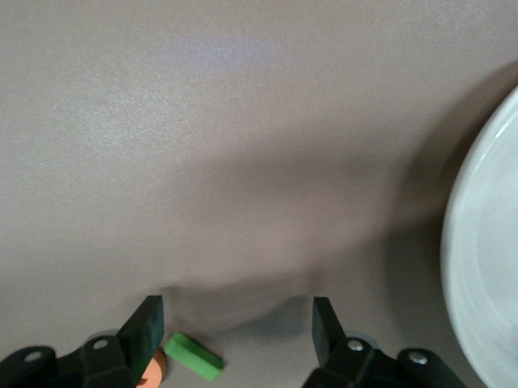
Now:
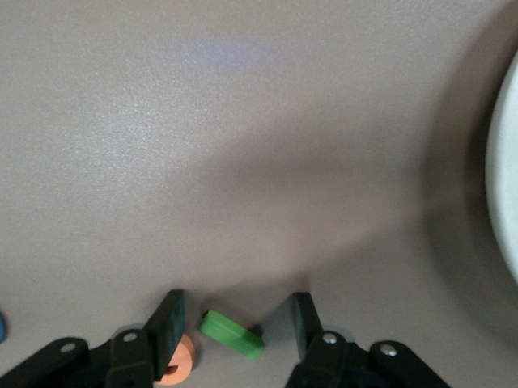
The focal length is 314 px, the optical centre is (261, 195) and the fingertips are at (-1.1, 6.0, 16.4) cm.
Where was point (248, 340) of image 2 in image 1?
[209, 362]
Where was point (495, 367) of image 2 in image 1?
out of view
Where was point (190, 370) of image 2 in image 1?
[159, 383]
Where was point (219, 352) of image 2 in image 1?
[182, 369]
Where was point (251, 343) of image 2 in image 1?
[211, 364]
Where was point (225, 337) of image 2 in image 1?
[186, 359]
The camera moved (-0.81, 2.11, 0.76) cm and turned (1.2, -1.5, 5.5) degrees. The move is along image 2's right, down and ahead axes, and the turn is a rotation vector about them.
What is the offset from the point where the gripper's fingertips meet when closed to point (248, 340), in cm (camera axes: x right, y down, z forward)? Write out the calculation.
In image 1: (209, 362)
Lens distortion: small
With the camera's turn undone = (209, 362) rotated by (-1.2, 1.5, -5.5) degrees = (234, 374)
Parallax in y = 374 - 340 = 34 px
Pixels from centre = 374 - 195 = 179 px
Depth = (focal length * move down - pixels from centre * move ahead) / parallax = (314 * 2.11 - 179 * 0.76) / 34 = (662.54 - 136.04) / 34 = 526.5 / 34 = 15.5 cm
Right of the camera = (x - centre x) * depth / focal length = (248 - 261) * 15.5 / 314 = -0.6 cm
Down from the camera = (y - centre y) * depth / focal length = (340 - 195) * 15.5 / 314 = 7.2 cm
From the fingertips = (right, down, depth) - fingertips = (-0.6, 7.2, 15.5) - (-1.1, 6.0, 16.4) = (0.5, 1.2, -0.9) cm
Is that point where the fingertips would close? maybe
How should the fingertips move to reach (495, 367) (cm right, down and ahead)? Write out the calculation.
In image 1: out of view, so can't triangulate
Estimated depth: about 15.7 cm
Right of the camera = (x - centre x) * depth / focal length = (495 - 261) * 15.7 / 314 = 11.7 cm
Down from the camera = (y - centre y) * depth / focal length = (367 - 195) * 15.7 / 314 = 8.6 cm
From the fingertips = (right, down, depth) - fingertips = (11.7, 8.6, 15.7) - (-1.1, 6.0, 16.4) = (12.8, 2.6, -0.7) cm
Is that point where the fingertips would close? no
